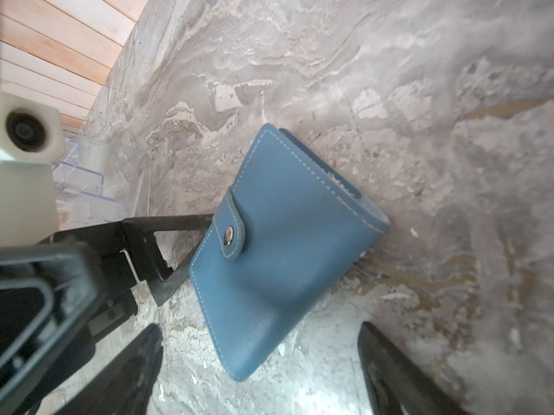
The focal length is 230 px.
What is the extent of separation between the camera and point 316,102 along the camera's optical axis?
124mm

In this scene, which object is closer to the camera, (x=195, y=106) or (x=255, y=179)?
(x=255, y=179)

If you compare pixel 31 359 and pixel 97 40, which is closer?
pixel 31 359

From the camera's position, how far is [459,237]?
8.5 centimetres

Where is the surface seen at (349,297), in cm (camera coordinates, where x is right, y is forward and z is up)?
(3.1, 10.6, -3.7)

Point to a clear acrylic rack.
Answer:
(86,180)

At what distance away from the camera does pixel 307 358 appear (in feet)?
0.383

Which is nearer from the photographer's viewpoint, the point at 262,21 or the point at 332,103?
the point at 332,103

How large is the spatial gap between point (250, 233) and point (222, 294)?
3.5 centimetres

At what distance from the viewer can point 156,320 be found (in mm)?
217

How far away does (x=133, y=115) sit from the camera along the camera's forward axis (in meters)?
0.302

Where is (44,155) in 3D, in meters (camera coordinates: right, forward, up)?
(-0.134, 0.122, 0.028)

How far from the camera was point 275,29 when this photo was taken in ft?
0.479

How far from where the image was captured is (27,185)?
118 millimetres

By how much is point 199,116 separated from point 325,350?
0.184m

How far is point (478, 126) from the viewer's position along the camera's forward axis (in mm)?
84

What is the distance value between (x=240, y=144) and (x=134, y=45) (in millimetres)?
307

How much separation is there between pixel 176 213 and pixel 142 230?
0.153ft
